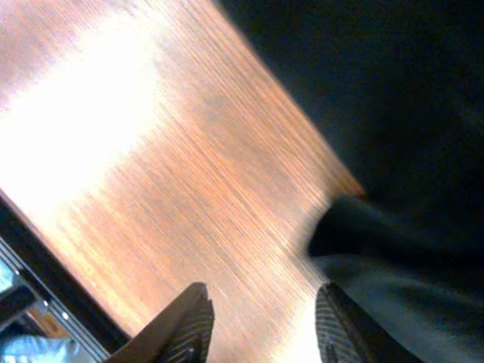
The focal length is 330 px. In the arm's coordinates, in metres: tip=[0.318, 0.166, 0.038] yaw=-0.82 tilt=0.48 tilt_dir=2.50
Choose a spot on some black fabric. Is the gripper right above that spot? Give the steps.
Black fabric: at (437, 86)
Where the gripper would land: (318, 214)
Error right in the picture: about 0.031 m
Error up in the picture: about 0.056 m
Picture right, in the arm's axes = (cos(yaw), sin(yaw)) = (cos(-0.82), sin(-0.82)) = (0.682, -0.731)
Picture up, in the arm's axes = (-sin(yaw), cos(yaw)) = (0.731, 0.682)
Move = error right * picture right + error up * picture up = 0.031 * (0.682, -0.731) + 0.056 * (0.731, 0.682) = (0.062, 0.016) m
Target = tip + move = (0.318, 0.166) + (0.062, 0.016) = (0.380, 0.182) m
Length of the move = sqrt(0.062^2 + 0.016^2) = 0.064 m
Lined up (within 0.02 m)? 0.064 >= 0.02, so no
